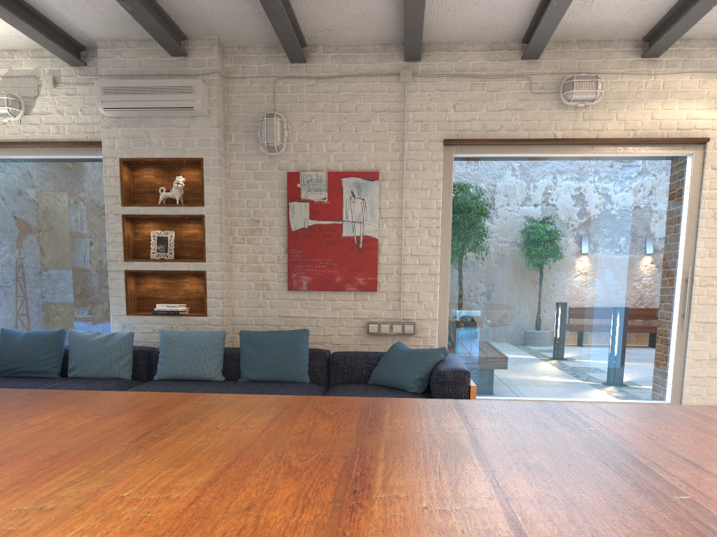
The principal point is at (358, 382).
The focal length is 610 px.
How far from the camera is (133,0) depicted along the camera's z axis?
3808 millimetres

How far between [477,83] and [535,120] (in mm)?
534

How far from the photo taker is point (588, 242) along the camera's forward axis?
196 inches

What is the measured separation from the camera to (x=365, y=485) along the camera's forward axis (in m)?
0.67

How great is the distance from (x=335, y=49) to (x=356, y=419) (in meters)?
4.65

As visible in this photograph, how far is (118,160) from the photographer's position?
16.0 ft

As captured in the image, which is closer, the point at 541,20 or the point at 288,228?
the point at 541,20

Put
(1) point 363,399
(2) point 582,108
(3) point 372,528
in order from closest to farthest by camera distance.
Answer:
(3) point 372,528
(1) point 363,399
(2) point 582,108

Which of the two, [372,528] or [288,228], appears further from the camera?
[288,228]

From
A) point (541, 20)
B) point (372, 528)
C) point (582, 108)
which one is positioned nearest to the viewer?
point (372, 528)

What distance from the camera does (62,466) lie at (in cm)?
73

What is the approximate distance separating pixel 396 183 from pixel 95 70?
262 centimetres

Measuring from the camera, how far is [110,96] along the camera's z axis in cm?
461

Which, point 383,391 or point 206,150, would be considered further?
point 206,150

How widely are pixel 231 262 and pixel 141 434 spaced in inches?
174

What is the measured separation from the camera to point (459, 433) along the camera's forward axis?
92 centimetres

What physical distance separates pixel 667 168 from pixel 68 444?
524 cm

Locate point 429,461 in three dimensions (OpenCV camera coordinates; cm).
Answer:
(9, 10, 77)

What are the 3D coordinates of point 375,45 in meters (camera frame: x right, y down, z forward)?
(0.13, -2.64, 4.77)

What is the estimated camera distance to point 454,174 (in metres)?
4.97

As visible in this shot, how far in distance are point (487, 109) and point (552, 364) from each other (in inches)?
83.4

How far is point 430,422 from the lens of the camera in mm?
993

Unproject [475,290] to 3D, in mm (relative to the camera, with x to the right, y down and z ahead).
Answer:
(974, -766, 5098)
